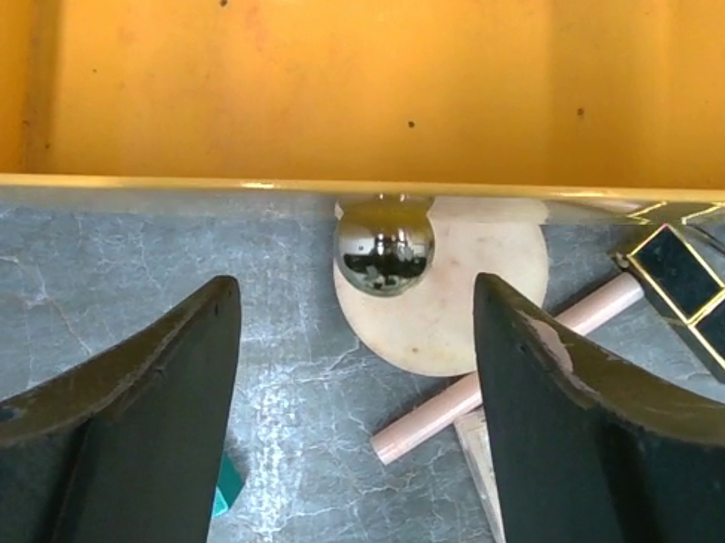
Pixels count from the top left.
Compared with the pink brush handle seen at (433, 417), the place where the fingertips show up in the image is higher.
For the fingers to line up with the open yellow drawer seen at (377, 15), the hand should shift 7 millimetres to the right.
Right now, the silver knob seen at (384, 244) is 17 millimetres from the gripper tips.
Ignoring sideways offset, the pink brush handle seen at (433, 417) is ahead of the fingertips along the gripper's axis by 21 millimetres.
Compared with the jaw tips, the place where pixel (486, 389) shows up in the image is lower.
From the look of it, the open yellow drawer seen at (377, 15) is 185 millimetres from the camera.
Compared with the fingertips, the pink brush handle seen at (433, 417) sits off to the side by 31 millimetres to the right.
